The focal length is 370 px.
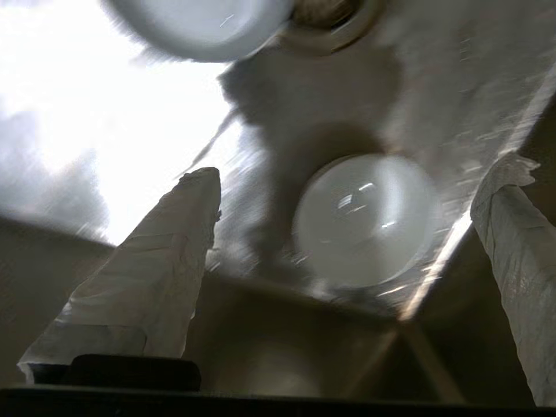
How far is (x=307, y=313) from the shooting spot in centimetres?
37.0

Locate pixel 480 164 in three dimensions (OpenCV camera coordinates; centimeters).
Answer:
(20.3, -4.4, 35.6)

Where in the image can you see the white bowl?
(366, 219)

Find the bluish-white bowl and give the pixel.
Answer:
(197,25)

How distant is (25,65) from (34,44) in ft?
0.054

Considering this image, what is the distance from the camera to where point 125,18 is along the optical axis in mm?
280

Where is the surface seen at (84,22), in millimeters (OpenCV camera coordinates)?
(-136, -132, 279)

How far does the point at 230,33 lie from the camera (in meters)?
0.292

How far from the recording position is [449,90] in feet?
1.068

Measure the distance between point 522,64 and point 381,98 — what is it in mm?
137

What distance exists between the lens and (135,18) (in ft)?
0.921

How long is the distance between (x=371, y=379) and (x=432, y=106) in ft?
0.872

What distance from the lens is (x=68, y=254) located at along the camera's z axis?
30.7 cm

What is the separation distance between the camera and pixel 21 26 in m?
0.275

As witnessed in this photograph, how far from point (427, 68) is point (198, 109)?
7.86 inches

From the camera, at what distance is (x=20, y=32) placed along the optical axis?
0.907 ft
